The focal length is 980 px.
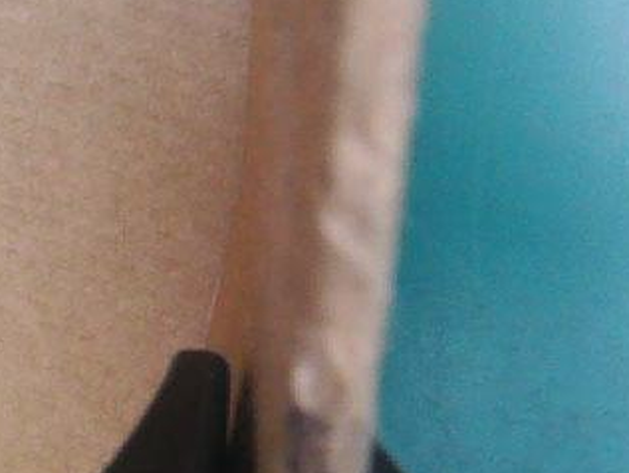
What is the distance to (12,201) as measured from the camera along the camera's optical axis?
17.1cm

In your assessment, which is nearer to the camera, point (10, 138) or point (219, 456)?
point (219, 456)

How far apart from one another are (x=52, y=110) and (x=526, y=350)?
8.8 cm

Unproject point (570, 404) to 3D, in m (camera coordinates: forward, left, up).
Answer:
(0.163, -0.040, -0.026)

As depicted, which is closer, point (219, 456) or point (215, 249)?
point (219, 456)

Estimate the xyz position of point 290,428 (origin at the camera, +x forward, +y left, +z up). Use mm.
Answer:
(101, 2, -19)

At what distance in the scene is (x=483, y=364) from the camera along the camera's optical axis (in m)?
0.163

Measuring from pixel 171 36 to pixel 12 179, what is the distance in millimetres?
39

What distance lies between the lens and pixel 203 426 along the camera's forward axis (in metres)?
0.098

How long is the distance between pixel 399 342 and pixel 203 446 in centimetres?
7.2

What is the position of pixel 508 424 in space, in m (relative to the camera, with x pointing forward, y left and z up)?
(0.165, -0.031, -0.030)

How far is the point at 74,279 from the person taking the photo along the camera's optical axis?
0.173m

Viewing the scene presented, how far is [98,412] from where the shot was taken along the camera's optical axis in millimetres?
180

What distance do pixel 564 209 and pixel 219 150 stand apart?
56mm

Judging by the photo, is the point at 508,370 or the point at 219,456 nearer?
the point at 219,456

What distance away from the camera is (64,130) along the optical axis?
0.166m

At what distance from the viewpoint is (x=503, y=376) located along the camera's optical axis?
16.3 centimetres

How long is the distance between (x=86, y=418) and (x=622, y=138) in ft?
0.343

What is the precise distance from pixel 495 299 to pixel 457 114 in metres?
0.030

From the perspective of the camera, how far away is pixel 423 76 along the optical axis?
14.9cm

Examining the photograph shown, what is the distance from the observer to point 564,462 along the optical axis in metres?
0.166
